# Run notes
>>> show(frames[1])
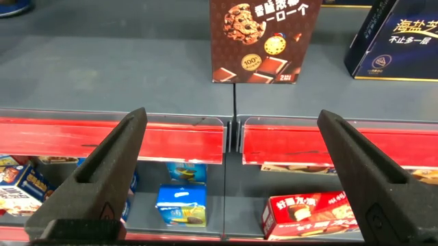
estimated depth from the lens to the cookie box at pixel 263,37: 8.3in
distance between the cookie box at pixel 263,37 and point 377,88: 5.6in
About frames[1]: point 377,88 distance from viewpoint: 9.6in
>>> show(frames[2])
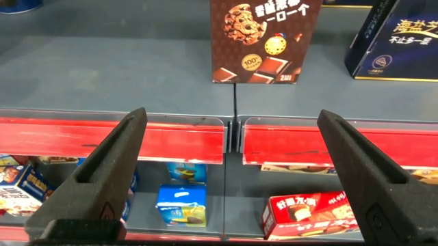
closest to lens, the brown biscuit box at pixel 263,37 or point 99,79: the brown biscuit box at pixel 263,37
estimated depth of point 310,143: 8.6in
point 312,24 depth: 7.9in
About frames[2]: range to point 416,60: 9.1in
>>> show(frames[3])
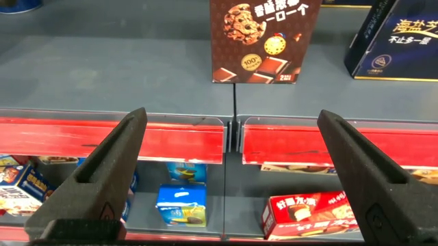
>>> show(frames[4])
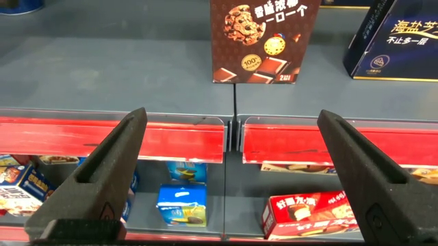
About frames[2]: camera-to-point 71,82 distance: 9.9in
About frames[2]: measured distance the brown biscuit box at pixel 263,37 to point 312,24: 1.7in
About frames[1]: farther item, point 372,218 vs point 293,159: point 293,159
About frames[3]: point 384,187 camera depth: 2.9in
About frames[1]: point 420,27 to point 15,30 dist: 19.7in
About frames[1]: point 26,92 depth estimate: 9.6in
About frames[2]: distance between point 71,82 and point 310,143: 10.5in
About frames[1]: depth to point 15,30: 12.7in
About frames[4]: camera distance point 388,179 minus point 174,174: -19.9in
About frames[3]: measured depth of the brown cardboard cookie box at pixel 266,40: 8.4in
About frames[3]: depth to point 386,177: 3.2in
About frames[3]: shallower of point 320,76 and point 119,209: point 119,209
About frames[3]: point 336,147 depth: 4.1in
